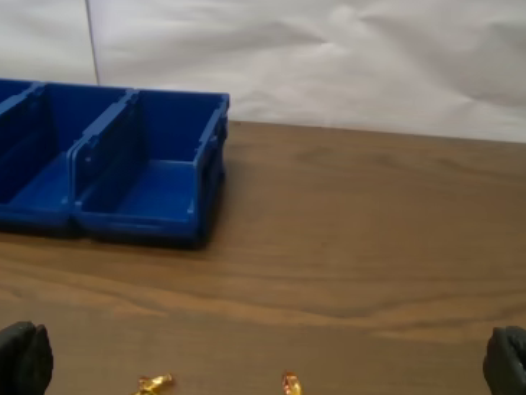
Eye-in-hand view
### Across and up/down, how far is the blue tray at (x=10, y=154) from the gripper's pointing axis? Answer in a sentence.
Move the gripper 9.6 inches left and 4.1 inches down.

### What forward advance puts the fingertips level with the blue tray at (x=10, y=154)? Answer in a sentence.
That'd be 12.1 inches.

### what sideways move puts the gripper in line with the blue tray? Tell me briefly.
9.6 inches left, more or less.

